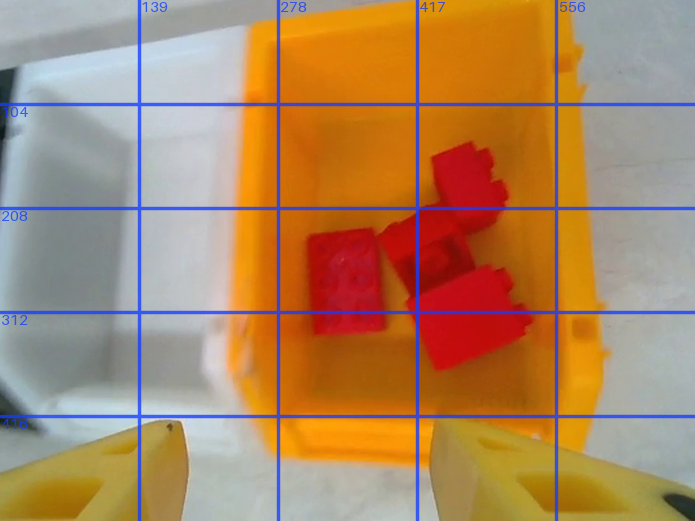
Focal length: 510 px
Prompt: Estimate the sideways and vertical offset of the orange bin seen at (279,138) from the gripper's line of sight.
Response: 10mm left, 23mm up

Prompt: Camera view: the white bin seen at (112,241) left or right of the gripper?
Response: Left

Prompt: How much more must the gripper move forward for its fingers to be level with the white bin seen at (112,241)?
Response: 195mm

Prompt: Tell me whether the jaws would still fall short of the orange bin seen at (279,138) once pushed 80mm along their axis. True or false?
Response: True

